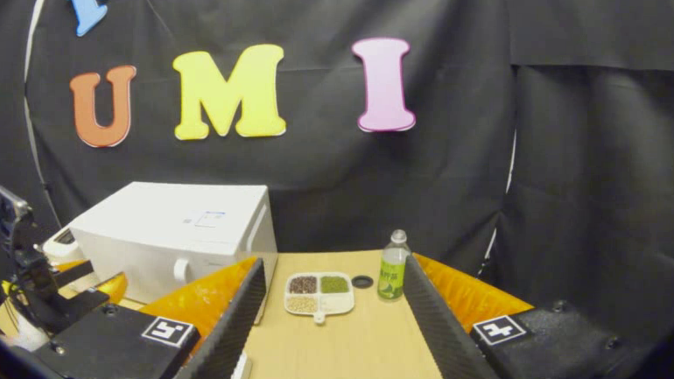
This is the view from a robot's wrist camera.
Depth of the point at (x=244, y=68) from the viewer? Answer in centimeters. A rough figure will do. 73 centimeters
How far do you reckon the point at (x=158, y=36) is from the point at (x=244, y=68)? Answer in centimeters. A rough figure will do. 34 centimeters
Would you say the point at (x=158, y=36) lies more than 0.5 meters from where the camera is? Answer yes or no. yes
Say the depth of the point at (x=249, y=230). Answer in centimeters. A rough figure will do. 52 centimeters
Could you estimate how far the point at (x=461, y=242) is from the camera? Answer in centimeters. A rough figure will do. 97 centimeters
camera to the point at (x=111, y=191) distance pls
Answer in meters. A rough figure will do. 0.79 meters
